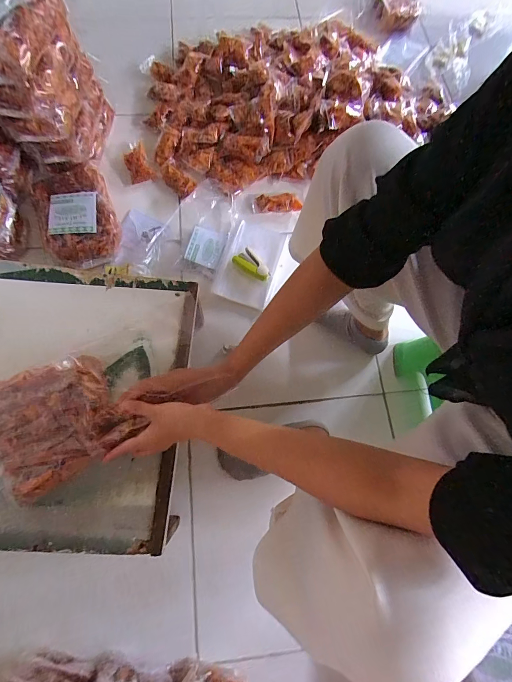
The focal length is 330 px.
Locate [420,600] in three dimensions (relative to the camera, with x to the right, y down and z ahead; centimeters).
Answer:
(11.6, 18.3, 23.1)

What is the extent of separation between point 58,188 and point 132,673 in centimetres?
89.7

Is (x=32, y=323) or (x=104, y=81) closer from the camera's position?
(x=32, y=323)

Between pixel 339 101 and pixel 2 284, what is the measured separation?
2.703 ft

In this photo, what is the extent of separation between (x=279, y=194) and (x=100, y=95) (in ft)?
1.599

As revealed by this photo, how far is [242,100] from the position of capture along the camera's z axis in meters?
0.826

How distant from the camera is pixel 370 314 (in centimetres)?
59.3

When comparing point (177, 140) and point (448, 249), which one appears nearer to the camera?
point (448, 249)

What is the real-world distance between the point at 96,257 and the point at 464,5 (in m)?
1.650

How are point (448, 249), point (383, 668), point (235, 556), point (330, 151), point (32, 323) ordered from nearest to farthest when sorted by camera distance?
point (383, 668) < point (448, 249) < point (330, 151) < point (32, 323) < point (235, 556)

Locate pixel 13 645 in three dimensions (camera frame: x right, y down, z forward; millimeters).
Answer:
(-376, 473, 510)

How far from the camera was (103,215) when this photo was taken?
2.367 feet

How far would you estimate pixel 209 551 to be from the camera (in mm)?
559

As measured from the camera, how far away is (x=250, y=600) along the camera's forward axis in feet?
1.776

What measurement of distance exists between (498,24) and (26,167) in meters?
1.550

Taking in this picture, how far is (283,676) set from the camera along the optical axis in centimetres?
52.2

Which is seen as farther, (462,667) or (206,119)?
(206,119)

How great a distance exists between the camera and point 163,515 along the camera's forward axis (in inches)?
17.48

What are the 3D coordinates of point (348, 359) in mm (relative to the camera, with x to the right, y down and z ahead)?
(194, 39, 689)

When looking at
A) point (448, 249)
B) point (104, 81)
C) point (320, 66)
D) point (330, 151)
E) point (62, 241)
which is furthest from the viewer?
point (320, 66)

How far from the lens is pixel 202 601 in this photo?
534 mm

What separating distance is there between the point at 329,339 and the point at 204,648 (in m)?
0.570

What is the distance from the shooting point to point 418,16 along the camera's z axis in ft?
3.347
